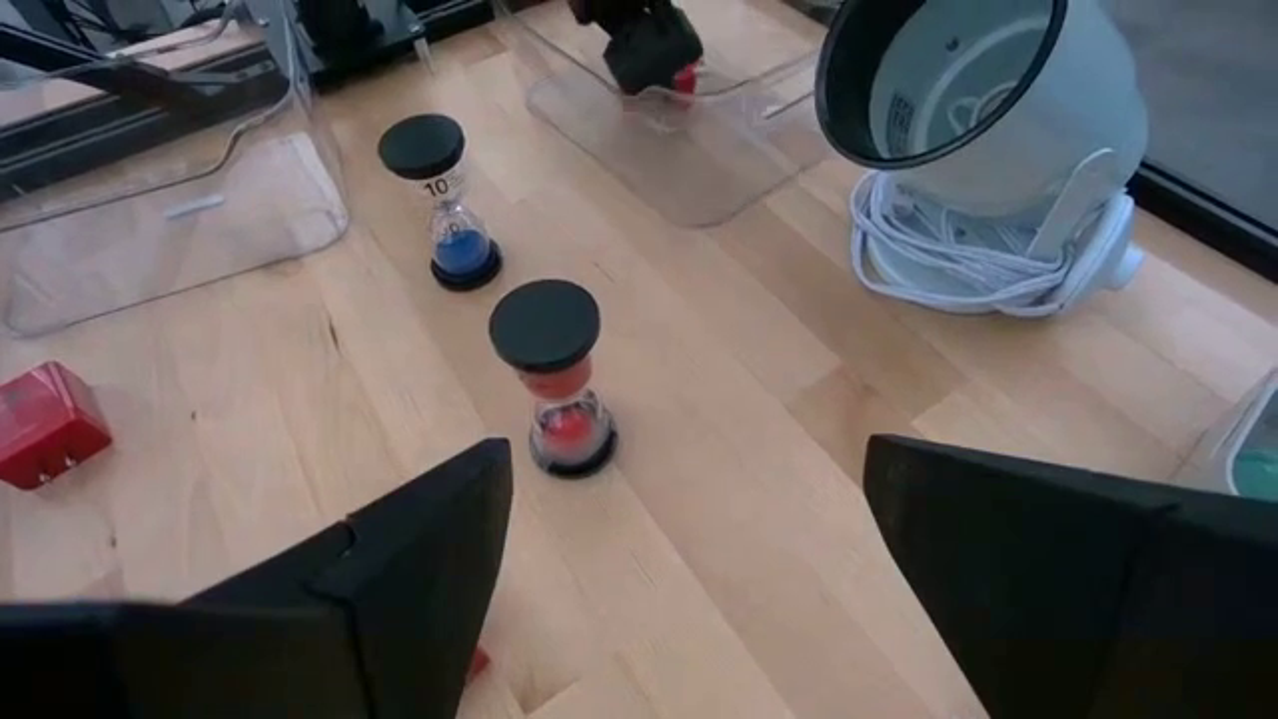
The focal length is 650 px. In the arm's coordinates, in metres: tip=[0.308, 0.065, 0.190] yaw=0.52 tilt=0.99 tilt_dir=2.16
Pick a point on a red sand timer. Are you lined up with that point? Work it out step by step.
Red sand timer: pixel (544, 322)
Going straight down, the gripper lands at: (708, 685)
Gap right in the picture ≈ -0.060 m
Gap up in the picture ≈ 0.121 m
Picture right, in the arm's axes = (cos(yaw), sin(yaw)) = (cos(0.52), sin(0.52)) = (0.868, 0.497)
Picture up, in the arm's axes = (-sin(yaw), cos(yaw)) = (-0.497, 0.868)
Move = gap right × picture right + gap up × picture up = -0.060 × (0.868, 0.497) + 0.121 × (-0.497, 0.868) = (-0.112, 0.075) m
Target = tip + move = (0.308, 0.065) + (-0.112, 0.075) = (0.196, 0.140) m
Distance to move = √((-0.112)² + 0.075²) = 0.135 m
Lined up (within 0.02 m)? 0.135 ≥ 0.02, so no
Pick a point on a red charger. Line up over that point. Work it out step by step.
Red charger: pixel (54, 436)
Going straight down, the gripper lands at: (708, 685)
Gap right in the picture ≈ -0.341 m
Gap up in the picture ≈ 0.117 m
Picture right, in the arm's axes = (cos(yaw), sin(yaw)) = (cos(0.52), sin(0.52)) = (0.868, 0.497)
Picture up, in the arm's axes = (-sin(yaw), cos(yaw)) = (-0.497, 0.868)
Move = gap right × picture right + gap up × picture up = -0.341 × (0.868, 0.497) + 0.117 × (-0.497, 0.868) = (-0.354, -0.068) m
Target = tip + move = (0.308, 0.065) + (-0.354, -0.068) = (-0.046, -0.003) m
Distance to move = √((-0.354)² + (-0.068)²) = 0.360 m
Already lined up (within 0.02 m)? 0.360 ≥ 0.02, so no
